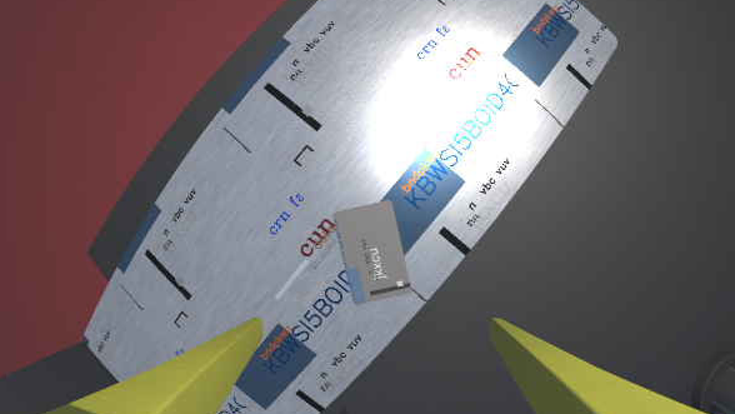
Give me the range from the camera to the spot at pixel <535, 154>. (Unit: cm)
About 31.4 centimetres.

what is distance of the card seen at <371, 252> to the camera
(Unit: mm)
About 322 millimetres.

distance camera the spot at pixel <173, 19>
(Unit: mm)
About 1155 millimetres.

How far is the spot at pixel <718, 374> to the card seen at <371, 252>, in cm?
About 48.6 centimetres.

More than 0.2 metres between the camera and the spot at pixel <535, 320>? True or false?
True.

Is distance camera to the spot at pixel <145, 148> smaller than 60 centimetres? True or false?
False.

